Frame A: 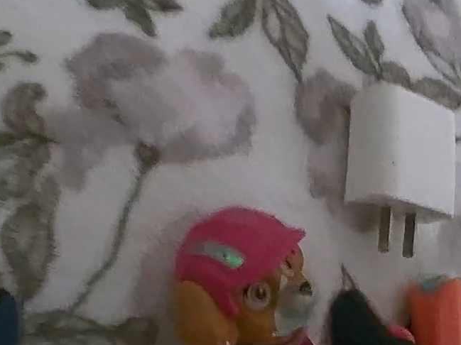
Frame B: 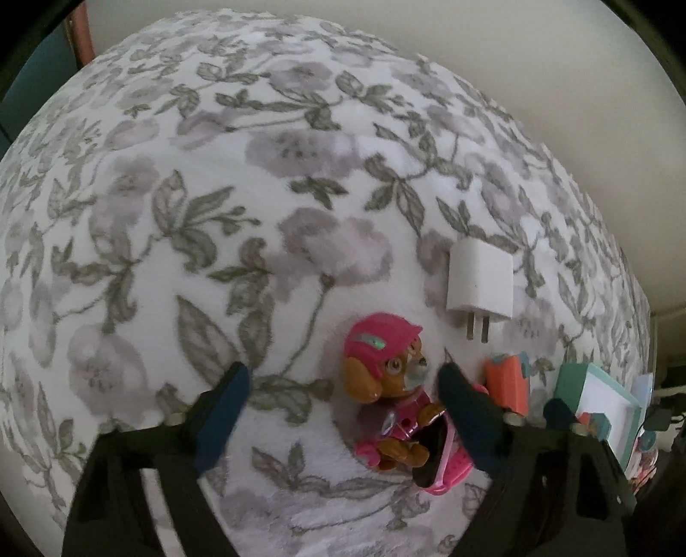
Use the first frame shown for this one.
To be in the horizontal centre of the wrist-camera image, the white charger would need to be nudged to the left.
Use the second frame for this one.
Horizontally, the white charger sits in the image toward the right.
